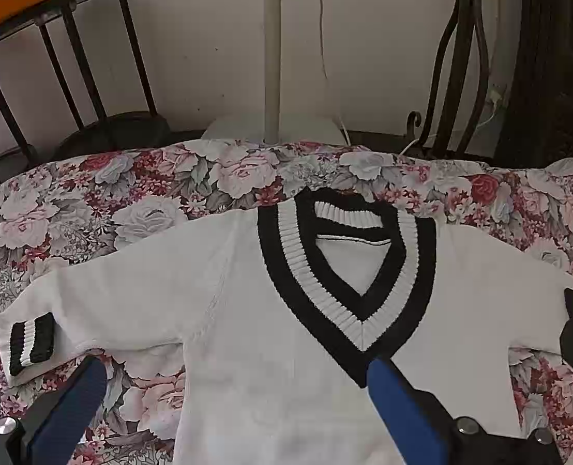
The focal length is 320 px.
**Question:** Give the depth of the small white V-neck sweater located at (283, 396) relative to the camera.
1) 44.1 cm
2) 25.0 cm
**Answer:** 2

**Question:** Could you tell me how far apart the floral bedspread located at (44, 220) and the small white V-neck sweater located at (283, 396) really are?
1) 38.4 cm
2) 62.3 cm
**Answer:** 1

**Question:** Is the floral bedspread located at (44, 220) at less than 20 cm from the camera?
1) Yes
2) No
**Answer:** 2

